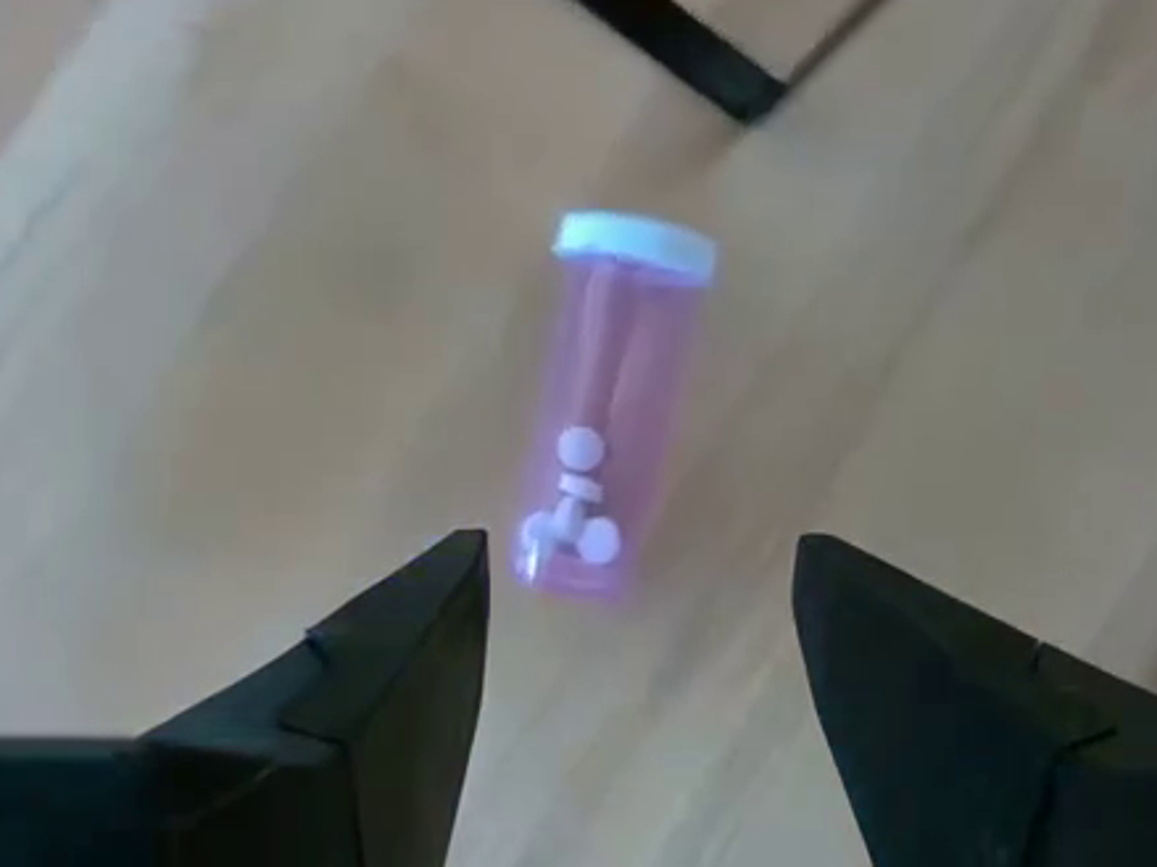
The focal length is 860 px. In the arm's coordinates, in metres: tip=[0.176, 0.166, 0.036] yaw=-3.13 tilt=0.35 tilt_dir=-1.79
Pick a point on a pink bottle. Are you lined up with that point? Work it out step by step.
Pink bottle: at (612, 399)
Going straight down, the gripper lands at: (613, 527)
Error right in the image: about 0.001 m
Error up in the image: about 0.024 m
Image right, in the arm's axes = (cos(yaw), sin(yaw)) = (cos(-3.13), sin(-3.13)) = (-1.000, -0.012)
Image up, in the arm's axes = (-sin(yaw), cos(yaw)) = (0.012, -1.000)
Move = error right * image right + error up * image up = 0.001 * (-1.000, -0.012) + 0.024 * (0.012, -1.000) = (-0.001, -0.024) m
Target = tip + move = (0.176, 0.166) + (-0.001, -0.024) = (0.175, 0.142) m
Distance to move = sqrt((-0.001)^2 + (-0.024)^2) = 0.024 m
Lined up (within 0.02 m)? 0.024 >= 0.02, so no
